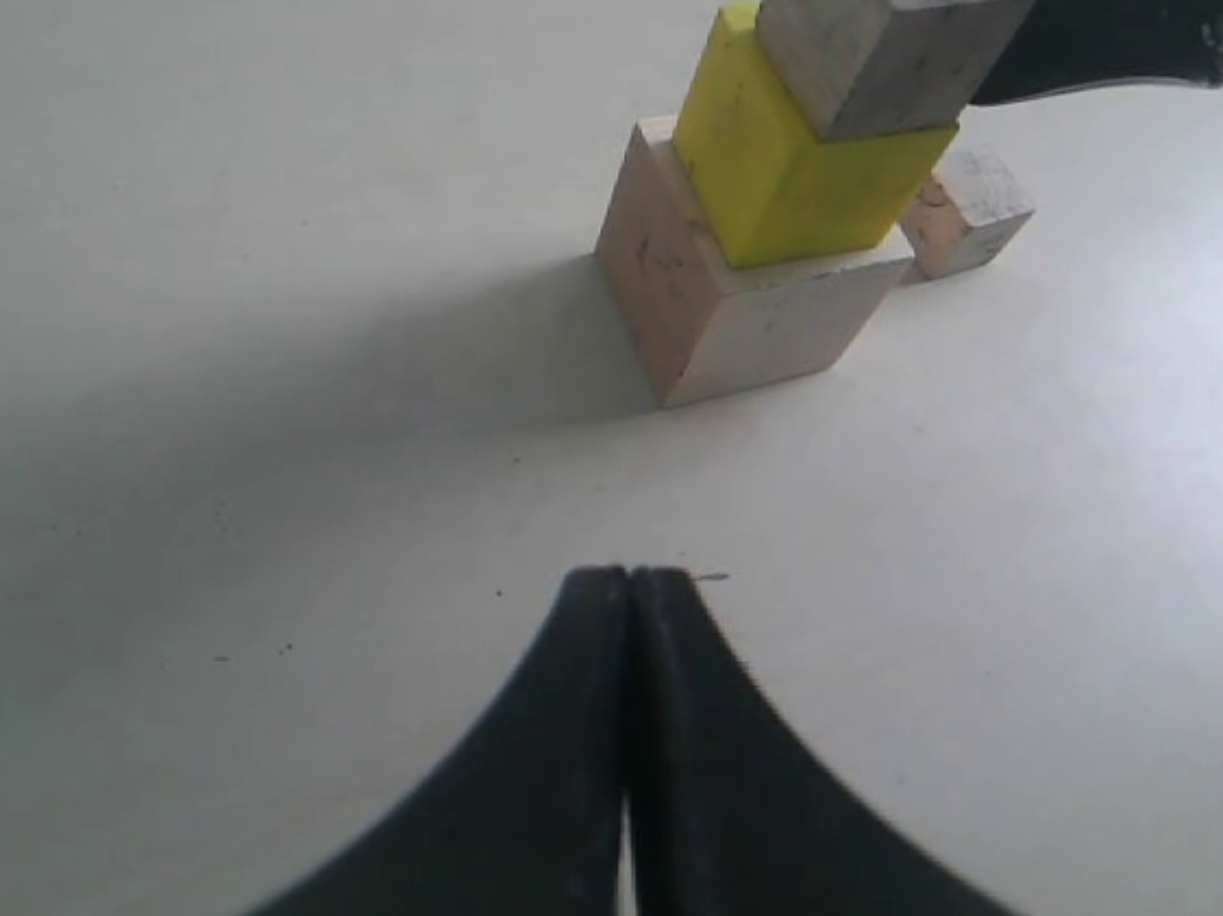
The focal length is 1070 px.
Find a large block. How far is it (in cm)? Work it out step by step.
Position in the image: (895, 3)
Edges: (760, 14), (1026, 14)
Apparent span = 1026 - 760 = 266 px
Actual span ≈ 7.5 cm
Depth = focal length * actual span / apparent span = 1070 * 7.5 / 266 = 30.2 cm
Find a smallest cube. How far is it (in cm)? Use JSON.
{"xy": [967, 214], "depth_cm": 45.5}
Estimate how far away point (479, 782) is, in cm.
7.5
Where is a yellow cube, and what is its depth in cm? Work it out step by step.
Position in the image: (788, 194)
Edges: (686, 101), (891, 224)
Apparent span = sqrt((891 - 686)^2 + (224 - 101)^2) = 239 px
Actual span ≈ 8.1 cm
Depth = focal length * actual span / apparent span = 1070 * 8.1 / 239 = 36.3 cm
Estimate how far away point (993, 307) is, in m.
0.49
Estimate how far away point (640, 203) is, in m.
0.40
